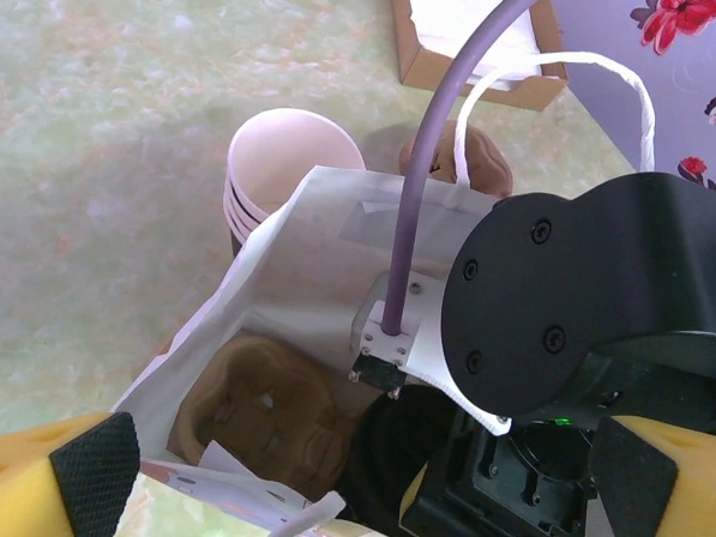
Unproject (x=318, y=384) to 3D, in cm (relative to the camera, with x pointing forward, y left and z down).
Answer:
(38.4, 3.2, 9.4)

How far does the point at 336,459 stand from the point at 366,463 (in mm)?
79

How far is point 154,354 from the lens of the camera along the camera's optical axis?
38.2 centimetres

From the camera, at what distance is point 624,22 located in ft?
2.100

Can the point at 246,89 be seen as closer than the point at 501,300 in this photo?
No

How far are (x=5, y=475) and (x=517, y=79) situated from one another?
636 millimetres

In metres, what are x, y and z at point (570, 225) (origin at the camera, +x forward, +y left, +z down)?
(0.107, -0.048, -0.010)

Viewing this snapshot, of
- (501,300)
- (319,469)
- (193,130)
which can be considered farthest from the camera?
(193,130)

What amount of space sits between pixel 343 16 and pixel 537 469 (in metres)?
0.576

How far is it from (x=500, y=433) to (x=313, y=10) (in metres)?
0.564

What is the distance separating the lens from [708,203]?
0.098 metres

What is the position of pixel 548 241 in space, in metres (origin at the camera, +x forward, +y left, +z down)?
(0.112, -0.045, -0.006)

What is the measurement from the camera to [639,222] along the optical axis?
3.67 inches

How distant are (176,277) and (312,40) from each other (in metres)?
0.339

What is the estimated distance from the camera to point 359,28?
0.595m

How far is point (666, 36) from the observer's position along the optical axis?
0.608 meters

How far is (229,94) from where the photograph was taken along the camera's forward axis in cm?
50.0

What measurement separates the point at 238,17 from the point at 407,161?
27.5 cm

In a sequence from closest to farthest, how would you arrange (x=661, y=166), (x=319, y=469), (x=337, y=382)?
(x=319, y=469) < (x=337, y=382) < (x=661, y=166)

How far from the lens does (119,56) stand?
47.8cm

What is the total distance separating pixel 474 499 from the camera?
0.194 meters

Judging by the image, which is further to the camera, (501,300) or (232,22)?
(232,22)

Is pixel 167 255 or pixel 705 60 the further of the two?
pixel 705 60
